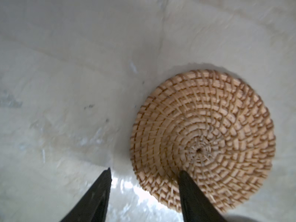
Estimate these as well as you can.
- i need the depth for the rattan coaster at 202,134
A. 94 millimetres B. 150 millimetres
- A. 94 millimetres
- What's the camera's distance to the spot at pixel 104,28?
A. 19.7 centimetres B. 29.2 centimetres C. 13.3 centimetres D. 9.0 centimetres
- D. 9.0 centimetres
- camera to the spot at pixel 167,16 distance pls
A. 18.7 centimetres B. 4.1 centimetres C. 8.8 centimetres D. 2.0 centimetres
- C. 8.8 centimetres
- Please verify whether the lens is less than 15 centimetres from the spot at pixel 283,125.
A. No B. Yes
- B. Yes
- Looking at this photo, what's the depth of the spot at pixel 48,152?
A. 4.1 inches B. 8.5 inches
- A. 4.1 inches
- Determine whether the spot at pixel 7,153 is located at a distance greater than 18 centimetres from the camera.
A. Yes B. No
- B. No
